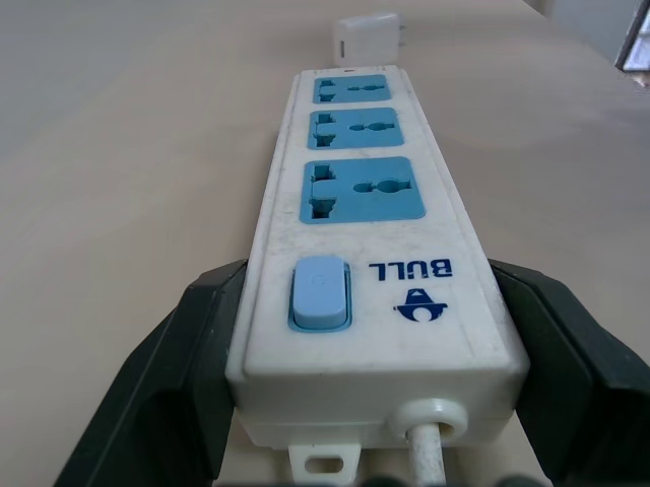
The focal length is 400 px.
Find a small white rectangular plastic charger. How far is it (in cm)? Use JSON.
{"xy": [425, 364], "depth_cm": 7.1}
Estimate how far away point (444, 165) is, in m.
0.121
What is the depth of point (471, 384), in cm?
7.2
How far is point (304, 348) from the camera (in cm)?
7.4
